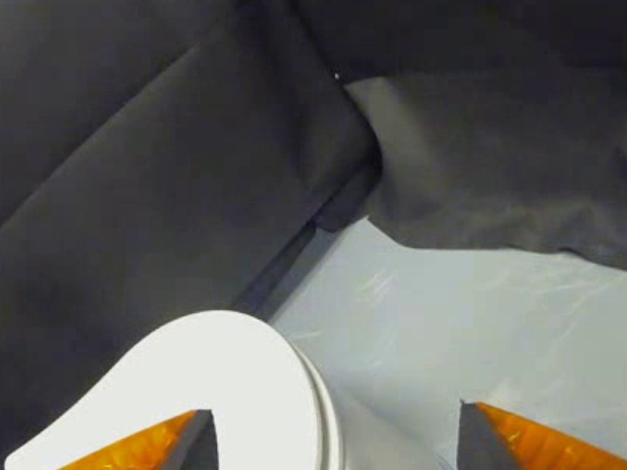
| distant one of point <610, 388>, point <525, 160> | Point <525, 160> |
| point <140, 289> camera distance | 83.0 cm |
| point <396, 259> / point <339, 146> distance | 28.4 cm |
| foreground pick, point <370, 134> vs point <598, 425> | Point <598, 425> |
